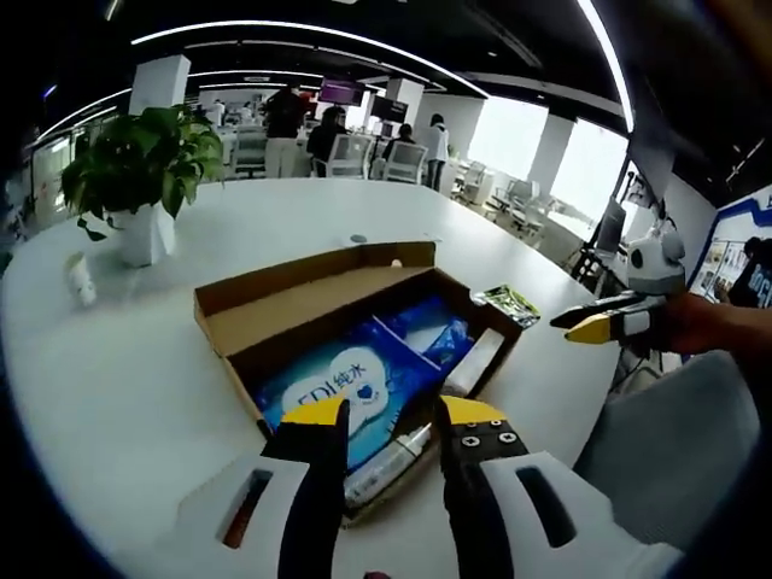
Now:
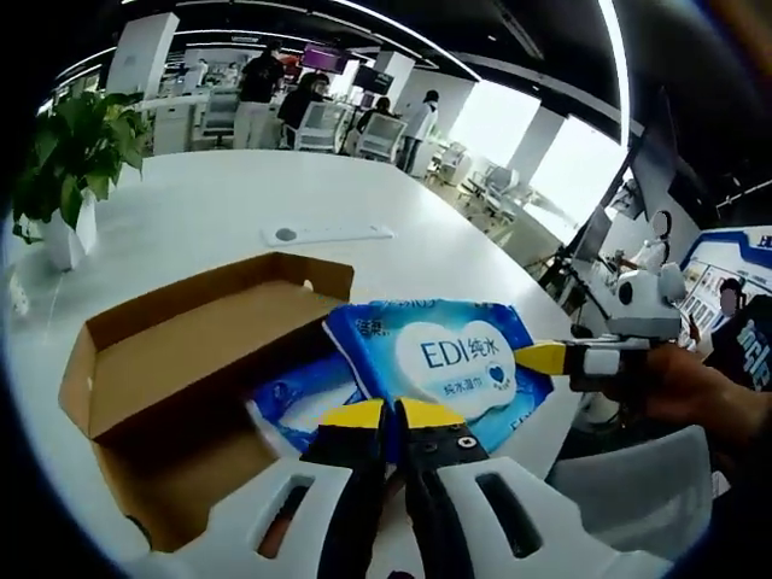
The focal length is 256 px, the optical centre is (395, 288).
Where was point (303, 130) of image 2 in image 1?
[333, 163]
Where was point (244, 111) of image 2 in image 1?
[273, 147]
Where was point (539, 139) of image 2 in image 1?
[553, 146]
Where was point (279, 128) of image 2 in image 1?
[308, 162]
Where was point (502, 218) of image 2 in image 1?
[529, 231]
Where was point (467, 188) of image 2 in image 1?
[492, 206]
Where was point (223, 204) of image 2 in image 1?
[294, 219]
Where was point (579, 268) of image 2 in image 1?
[603, 256]
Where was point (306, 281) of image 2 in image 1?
[395, 260]
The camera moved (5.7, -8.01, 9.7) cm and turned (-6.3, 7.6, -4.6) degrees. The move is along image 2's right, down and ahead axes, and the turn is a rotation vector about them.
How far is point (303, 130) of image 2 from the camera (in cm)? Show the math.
Match in image 1: (333, 163)
Lens distortion: too large to triangulate
Depth by eye: about 204.7 cm
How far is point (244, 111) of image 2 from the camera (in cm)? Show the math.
Match in image 1: (273, 147)
Lens distortion: too large to triangulate
Depth by eye: about 176.1 cm
